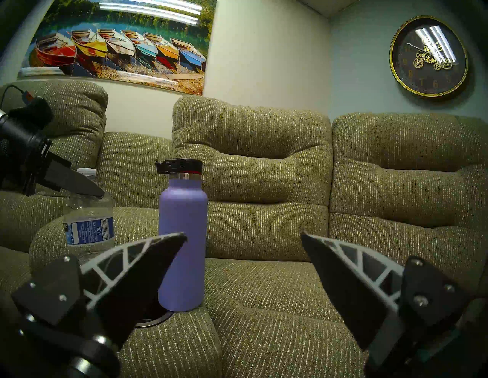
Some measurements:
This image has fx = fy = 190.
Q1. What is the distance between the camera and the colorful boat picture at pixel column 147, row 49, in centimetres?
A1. 97.3 cm

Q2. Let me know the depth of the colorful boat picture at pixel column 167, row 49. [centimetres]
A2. 102.5 cm

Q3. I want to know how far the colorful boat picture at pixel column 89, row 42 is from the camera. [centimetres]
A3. 81.6 cm

